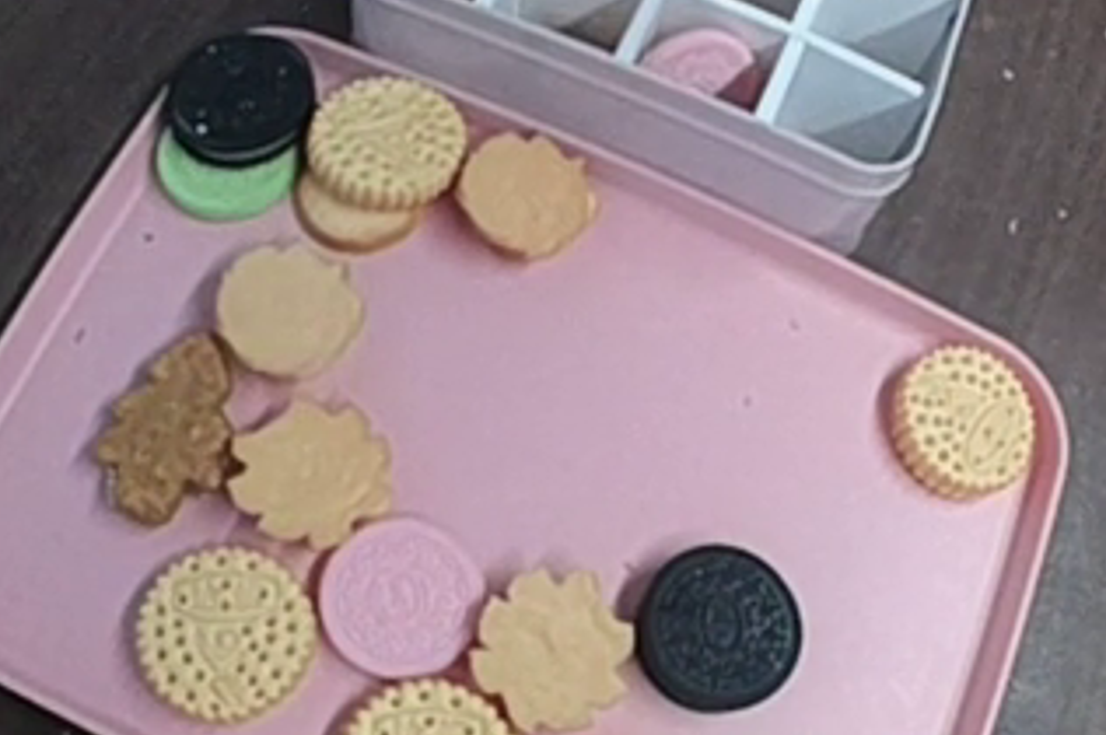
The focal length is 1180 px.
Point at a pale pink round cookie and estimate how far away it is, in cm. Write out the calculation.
Pixel: (400, 586)
Endpoints: (343, 545), (457, 658)
Size in the image = sqrt((457 - 343)^2 + (658 - 545)^2) = 161 px
True size: about 4.3 cm
Depth = focal length * true size / size in the image = 1180 * 4.3 / 161 = 31.5 cm
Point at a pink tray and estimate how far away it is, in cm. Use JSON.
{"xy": [652, 393], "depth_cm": 34.3}
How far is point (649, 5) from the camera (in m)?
0.323
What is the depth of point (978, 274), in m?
0.375
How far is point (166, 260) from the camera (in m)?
0.334
